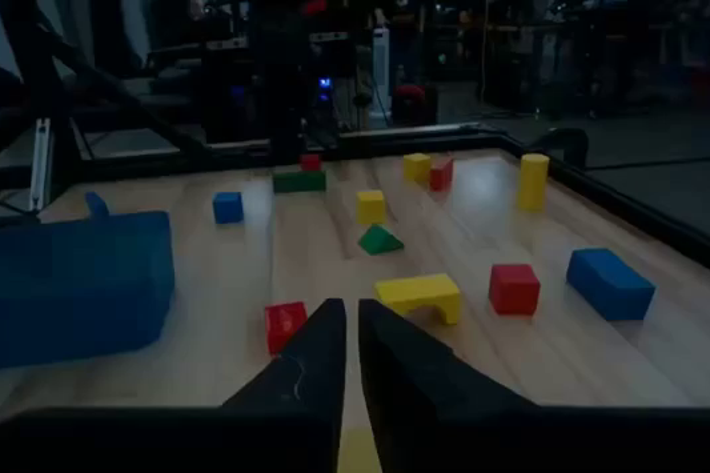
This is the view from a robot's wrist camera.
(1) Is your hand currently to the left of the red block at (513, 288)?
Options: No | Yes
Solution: Yes
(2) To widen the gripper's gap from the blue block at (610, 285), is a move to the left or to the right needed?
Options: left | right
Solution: left
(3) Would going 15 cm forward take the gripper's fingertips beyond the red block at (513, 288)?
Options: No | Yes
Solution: No
